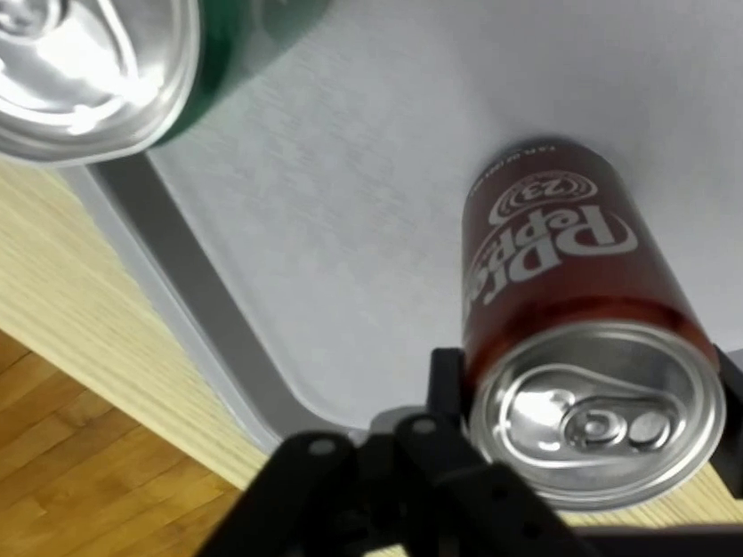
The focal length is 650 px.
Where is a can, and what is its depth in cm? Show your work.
Position in the image: (597, 412)
Endpoints: (464, 332), (695, 316)
Size in pixels = sqrt((695 - 464)^2 + (332 - 316)^2) = 232 px
Physical size: about 5.1 cm
Depth = focal length * physical size / size in pixels = 650 * 5.1 / 232 = 14.3 cm
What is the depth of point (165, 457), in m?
1.32
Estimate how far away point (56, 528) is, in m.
1.45
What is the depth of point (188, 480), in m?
1.36
